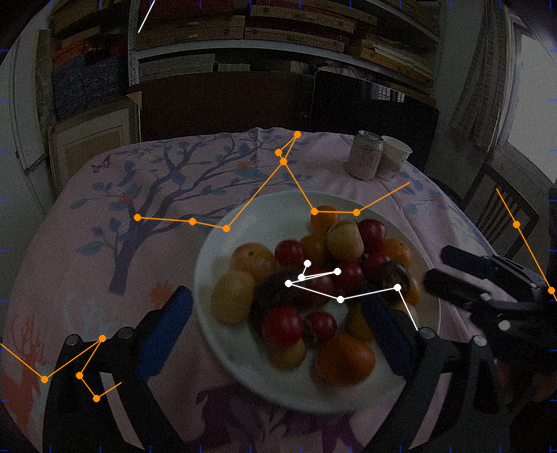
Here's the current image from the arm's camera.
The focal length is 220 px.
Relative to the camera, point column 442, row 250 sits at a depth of 0.158 m.
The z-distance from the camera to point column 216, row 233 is 0.212 m.
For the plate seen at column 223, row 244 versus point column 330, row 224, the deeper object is point column 330, row 224.
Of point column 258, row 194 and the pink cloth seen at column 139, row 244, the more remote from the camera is point column 258, row 194.
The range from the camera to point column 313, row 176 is 0.393 m.
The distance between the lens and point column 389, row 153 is 0.381 m.
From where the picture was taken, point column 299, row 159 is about 0.437 m away.
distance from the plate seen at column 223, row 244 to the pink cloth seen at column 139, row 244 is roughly 0.121 m
